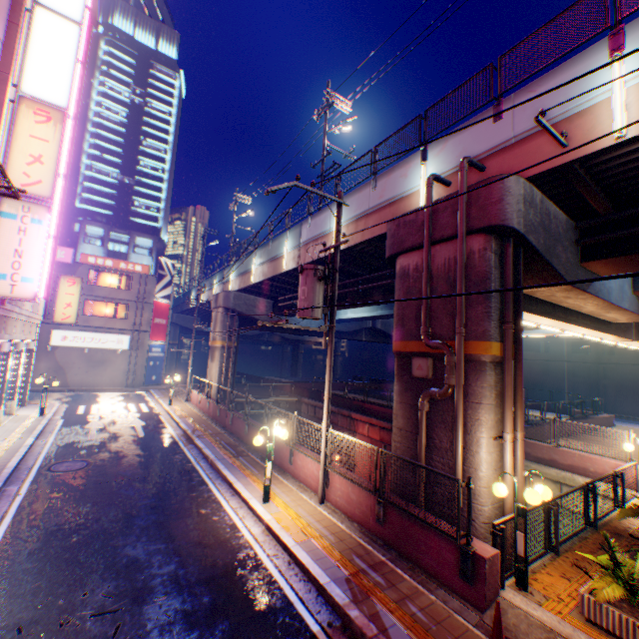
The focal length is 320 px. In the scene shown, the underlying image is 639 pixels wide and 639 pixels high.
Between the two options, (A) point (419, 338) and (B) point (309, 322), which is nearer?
(A) point (419, 338)

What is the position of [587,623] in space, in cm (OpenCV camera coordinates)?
(465, 527, 554)

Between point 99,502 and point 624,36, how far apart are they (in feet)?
57.0

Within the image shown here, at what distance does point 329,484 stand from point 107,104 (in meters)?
74.1

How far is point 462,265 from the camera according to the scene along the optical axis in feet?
27.2

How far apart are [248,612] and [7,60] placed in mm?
16527

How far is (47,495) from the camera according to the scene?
31.3ft

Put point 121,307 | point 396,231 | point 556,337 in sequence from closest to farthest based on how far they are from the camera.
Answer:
point 396,231
point 121,307
point 556,337

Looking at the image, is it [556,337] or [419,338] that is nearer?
[419,338]

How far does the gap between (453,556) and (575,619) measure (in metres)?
2.04

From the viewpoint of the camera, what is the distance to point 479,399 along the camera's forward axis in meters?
7.86

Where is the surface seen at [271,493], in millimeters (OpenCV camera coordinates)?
(-1542, 5547, 10172)

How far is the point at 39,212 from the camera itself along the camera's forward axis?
35.9ft

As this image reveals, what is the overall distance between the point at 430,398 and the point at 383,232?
21.6 feet

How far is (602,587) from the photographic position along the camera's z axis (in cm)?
537

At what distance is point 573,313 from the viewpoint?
13.1 m

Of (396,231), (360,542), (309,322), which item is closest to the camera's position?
(360,542)

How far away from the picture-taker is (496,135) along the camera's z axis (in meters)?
8.91

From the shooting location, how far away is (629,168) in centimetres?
775

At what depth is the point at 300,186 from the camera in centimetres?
974

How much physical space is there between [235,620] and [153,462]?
883cm

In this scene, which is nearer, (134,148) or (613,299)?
(613,299)

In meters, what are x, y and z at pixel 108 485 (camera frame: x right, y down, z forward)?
(-6.92, 5.45, 10.47)
